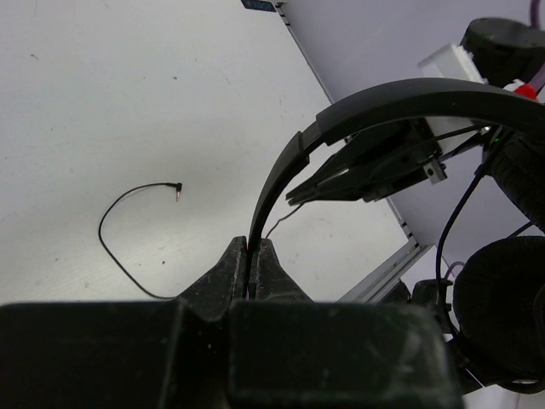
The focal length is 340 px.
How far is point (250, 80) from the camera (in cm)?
69.5
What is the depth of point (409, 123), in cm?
26.2
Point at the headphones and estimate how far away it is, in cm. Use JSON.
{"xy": [498, 344], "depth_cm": 15.8}
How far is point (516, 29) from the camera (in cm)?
26.7
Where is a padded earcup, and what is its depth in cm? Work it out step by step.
Pixel: (500, 280)
Edge pixels: (499, 240), (499, 364)
Size in the image = 364 - 240 = 124 px
Physical size ≈ 6.0 cm
Depth = focal length * physical size / size in the image = 340 * 6.0 / 124 = 16.5 cm
